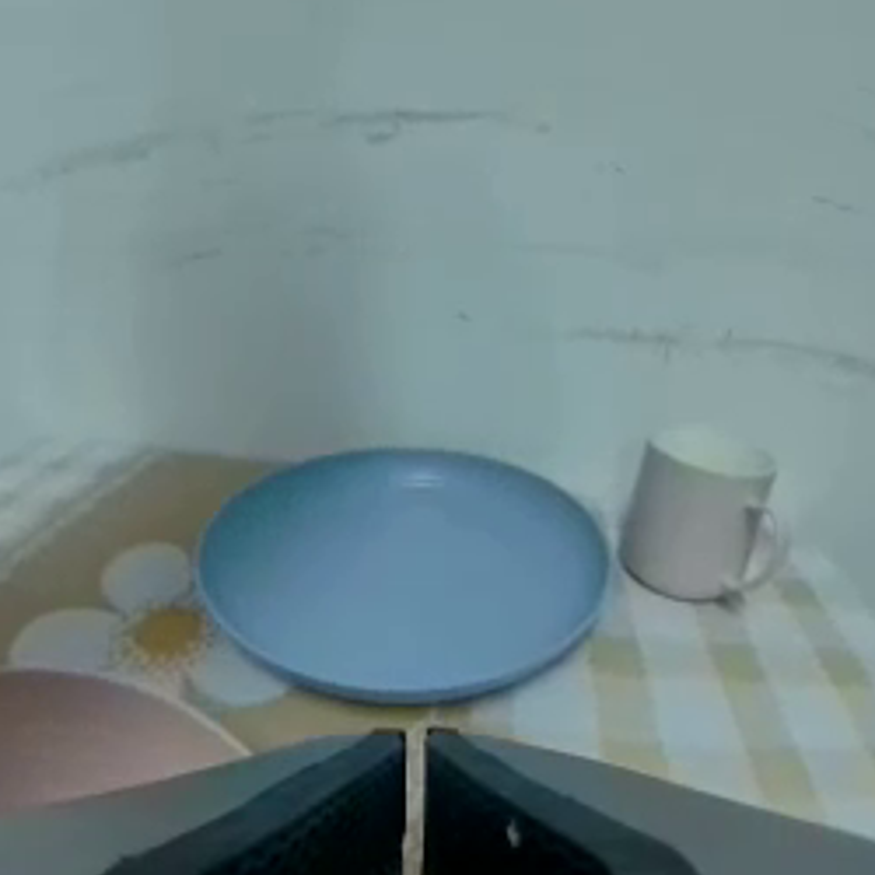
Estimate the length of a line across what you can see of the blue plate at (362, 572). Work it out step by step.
True size ≈ 23.7 cm
Edges: (197, 575), (607, 575)
Size in the image = 607 - 197 = 410 px
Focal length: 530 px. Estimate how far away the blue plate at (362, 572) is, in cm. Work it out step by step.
Distance = focal length * true size / size in the image = 530 * 23.7 / 410 = 30.6 cm
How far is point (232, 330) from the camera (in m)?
0.440
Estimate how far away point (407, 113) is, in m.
0.344
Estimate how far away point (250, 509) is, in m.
0.352
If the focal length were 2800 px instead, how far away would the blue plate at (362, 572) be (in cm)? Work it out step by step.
Distance = focal length * true size / size in the image = 2800 * 23.7 / 410 = 161.9 cm
